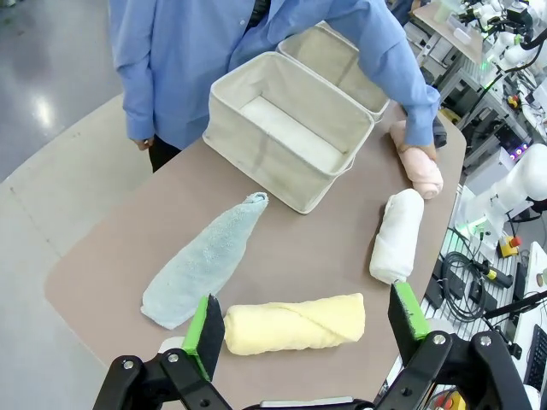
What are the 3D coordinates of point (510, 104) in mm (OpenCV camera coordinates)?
(1919, -842, 1863)

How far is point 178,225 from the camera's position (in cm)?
53.3

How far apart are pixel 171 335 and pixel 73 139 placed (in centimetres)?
148.9

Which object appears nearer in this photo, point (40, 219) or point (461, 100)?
point (40, 219)

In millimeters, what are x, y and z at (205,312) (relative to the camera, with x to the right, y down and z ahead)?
(-28, 43, 122)

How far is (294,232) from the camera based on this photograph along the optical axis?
594mm

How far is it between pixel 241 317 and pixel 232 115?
1.097 ft

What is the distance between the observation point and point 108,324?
42.4cm

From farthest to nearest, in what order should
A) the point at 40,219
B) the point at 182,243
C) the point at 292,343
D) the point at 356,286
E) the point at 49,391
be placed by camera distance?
the point at 40,219, the point at 49,391, the point at 356,286, the point at 182,243, the point at 292,343

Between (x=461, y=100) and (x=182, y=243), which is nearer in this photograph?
(x=182, y=243)

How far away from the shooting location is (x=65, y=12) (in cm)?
188.5

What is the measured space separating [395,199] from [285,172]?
0.26 m

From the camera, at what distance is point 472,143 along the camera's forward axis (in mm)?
2193

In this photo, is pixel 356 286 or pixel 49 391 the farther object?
pixel 49 391

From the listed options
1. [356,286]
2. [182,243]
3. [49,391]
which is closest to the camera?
[182,243]

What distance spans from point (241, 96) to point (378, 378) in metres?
0.65

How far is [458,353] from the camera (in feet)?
0.27

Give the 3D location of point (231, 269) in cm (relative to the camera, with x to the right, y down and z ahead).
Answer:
(-6.1, 9.0, 45.3)

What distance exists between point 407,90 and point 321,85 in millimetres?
201

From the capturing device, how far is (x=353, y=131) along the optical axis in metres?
0.66

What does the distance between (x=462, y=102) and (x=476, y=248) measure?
200.8cm

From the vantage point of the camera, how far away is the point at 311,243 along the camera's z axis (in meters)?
0.59

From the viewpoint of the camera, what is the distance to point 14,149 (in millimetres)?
1311
